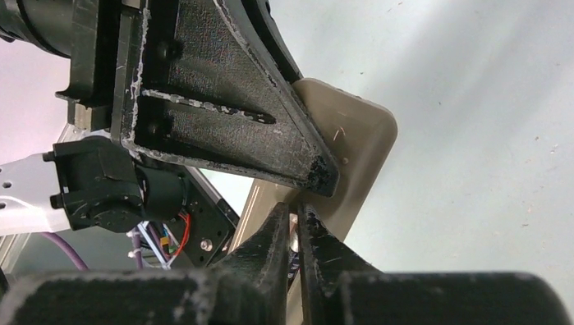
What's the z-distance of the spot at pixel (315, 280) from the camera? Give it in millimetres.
Maybe 69 millimeters.

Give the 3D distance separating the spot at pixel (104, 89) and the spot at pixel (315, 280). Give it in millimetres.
Roughly 106 millimeters.

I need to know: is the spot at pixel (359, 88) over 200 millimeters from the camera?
yes

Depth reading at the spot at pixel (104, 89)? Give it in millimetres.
Roughly 129 millimeters from the viewpoint.

